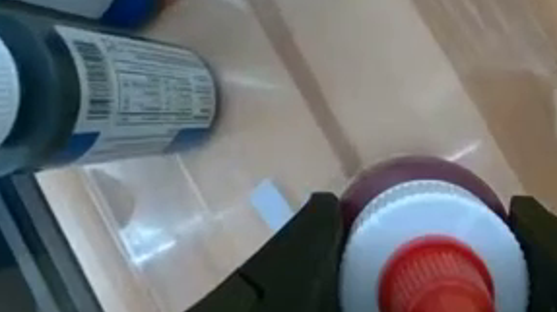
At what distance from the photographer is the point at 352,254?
0.084 metres

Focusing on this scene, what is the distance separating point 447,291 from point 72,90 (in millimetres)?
94

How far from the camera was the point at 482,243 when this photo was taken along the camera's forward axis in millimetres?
80

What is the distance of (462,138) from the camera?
0.178 m

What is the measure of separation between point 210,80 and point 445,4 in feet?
0.245

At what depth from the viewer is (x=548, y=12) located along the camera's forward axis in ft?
0.549

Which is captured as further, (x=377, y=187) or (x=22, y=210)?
(x=22, y=210)

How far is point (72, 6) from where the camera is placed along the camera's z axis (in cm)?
17.2

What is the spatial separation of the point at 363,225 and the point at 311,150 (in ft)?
0.362

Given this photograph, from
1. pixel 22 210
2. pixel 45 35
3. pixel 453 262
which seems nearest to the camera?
pixel 453 262

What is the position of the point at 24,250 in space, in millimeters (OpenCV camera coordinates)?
(-85, 32, 229)

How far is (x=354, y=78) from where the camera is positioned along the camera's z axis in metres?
0.187

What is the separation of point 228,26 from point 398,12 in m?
0.054

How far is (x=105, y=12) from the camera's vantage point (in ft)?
0.608

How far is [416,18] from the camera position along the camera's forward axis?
0.180 meters

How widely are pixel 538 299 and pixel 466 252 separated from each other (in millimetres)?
13

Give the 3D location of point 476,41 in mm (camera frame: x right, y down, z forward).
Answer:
(57, -33, 175)

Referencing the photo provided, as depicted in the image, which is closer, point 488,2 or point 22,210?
point 488,2

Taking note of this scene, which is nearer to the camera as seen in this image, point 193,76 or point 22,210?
point 193,76

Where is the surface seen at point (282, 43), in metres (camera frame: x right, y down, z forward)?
(0.002, -0.035, 0.194)

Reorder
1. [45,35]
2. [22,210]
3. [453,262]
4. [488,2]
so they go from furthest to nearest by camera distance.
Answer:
1. [22,210]
2. [488,2]
3. [45,35]
4. [453,262]

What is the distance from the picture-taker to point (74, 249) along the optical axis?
22.4cm

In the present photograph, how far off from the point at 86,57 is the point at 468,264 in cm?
9.9
